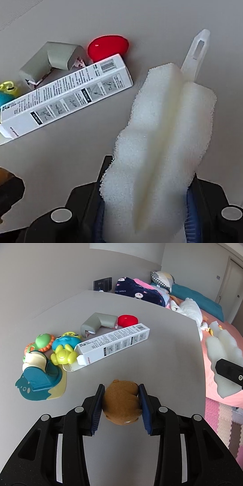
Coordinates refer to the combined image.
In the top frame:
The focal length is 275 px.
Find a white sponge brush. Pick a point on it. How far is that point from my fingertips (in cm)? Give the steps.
Where the fingertips would meet: pixel (149, 170), depth ≈ 12.9 cm
White sponge brush: pixel (161, 134), depth ≈ 11.3 cm
Forward = object depth − fingertip depth = 11.3 − 12.9 = -1.6 cm
Right of the fingertips ≈ 0.5 cm
Down from the fingertips ≈ -2.0 cm
Total distance = √(forward² + right² + down²) = √((-1.6)² + 0.5² + (-2.0)²) = 2.6 cm
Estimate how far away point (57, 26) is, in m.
0.416
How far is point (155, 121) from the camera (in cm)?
11.3
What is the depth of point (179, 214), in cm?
10.0
